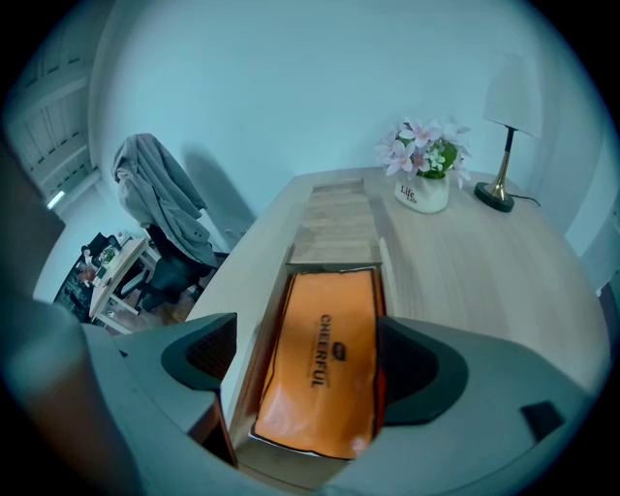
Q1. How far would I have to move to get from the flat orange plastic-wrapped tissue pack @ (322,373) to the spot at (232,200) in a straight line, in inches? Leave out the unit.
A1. 39.1

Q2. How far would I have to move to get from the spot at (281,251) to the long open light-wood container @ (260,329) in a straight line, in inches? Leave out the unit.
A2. 7.5

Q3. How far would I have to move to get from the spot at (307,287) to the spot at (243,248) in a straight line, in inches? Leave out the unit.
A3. 9.9

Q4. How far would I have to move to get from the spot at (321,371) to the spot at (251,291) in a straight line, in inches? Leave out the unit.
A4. 7.5

